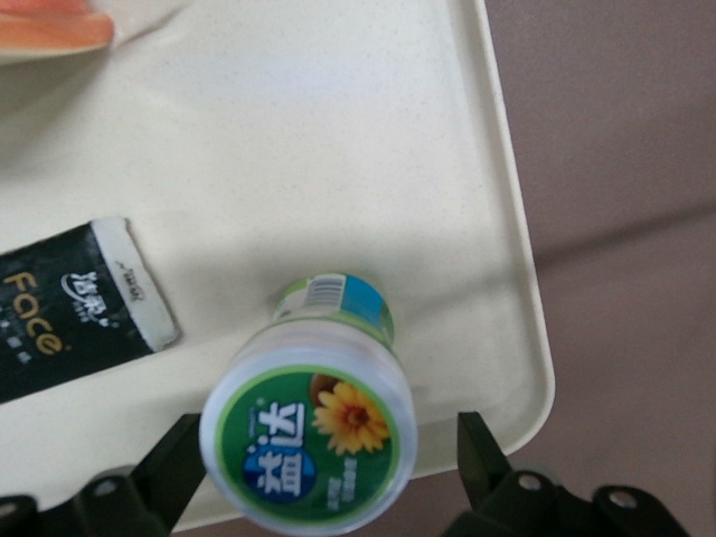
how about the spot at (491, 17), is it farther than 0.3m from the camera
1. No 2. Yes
1

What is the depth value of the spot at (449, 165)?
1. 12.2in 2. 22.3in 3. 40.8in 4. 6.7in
4

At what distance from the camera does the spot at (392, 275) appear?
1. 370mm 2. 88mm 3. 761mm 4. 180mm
4

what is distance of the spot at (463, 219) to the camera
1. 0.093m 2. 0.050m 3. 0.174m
3

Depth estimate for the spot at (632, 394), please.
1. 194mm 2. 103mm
1

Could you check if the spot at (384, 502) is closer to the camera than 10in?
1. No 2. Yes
2

